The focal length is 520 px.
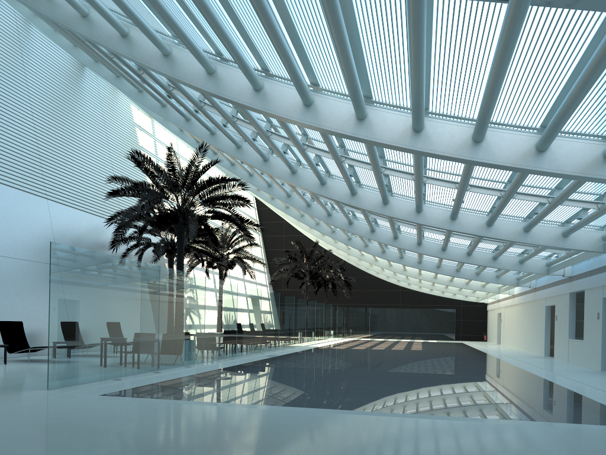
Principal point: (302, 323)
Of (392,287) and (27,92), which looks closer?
(27,92)

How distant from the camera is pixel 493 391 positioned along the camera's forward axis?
34.9 ft

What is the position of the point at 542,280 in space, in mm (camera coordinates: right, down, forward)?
(10971, -1973, 23645)

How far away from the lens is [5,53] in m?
18.6

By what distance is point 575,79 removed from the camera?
21.1ft

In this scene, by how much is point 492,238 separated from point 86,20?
35.2 feet

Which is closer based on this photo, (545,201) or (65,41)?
(545,201)

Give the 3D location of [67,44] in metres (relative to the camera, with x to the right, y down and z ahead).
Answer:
(-7.70, -9.12, 16.86)

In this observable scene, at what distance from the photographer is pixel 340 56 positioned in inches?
258

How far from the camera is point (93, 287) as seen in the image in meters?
10.4

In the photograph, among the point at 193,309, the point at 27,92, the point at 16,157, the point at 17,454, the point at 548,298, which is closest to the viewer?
the point at 17,454

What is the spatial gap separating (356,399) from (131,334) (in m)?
5.62

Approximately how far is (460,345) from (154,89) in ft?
87.3

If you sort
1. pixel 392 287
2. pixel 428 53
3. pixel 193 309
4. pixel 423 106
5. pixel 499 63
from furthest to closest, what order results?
1. pixel 392 287
2. pixel 193 309
3. pixel 423 106
4. pixel 428 53
5. pixel 499 63

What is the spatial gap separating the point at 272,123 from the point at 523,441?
935 centimetres

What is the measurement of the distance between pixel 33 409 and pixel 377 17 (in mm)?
6840

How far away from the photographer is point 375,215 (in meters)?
17.8

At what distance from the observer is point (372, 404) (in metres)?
8.66

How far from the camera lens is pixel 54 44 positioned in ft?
71.1

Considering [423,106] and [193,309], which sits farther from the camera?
[193,309]

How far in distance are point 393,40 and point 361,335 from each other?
38234 millimetres

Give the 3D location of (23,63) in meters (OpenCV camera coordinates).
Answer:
(-10.54, -9.83, 19.48)

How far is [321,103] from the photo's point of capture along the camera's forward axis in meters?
8.71
